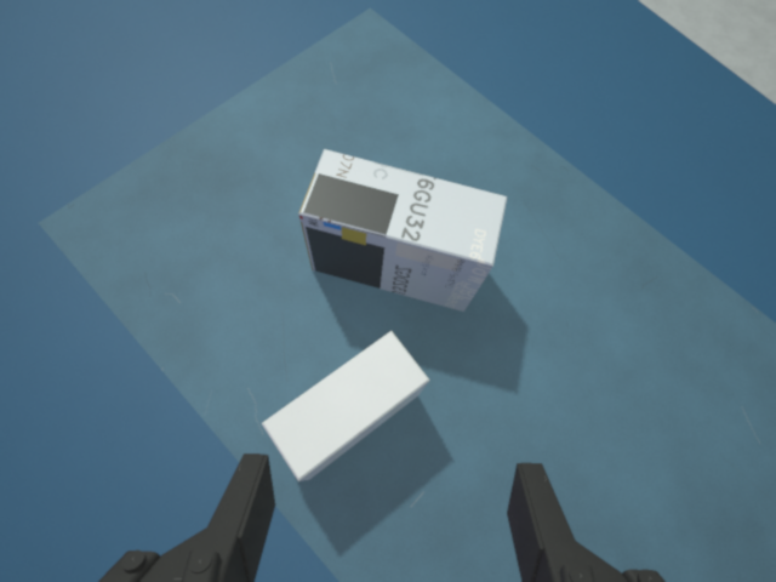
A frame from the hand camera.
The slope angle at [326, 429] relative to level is 0°.
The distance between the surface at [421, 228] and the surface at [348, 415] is 3 in.
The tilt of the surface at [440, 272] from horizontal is 90°.
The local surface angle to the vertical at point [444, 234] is 90°.
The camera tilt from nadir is 22°.
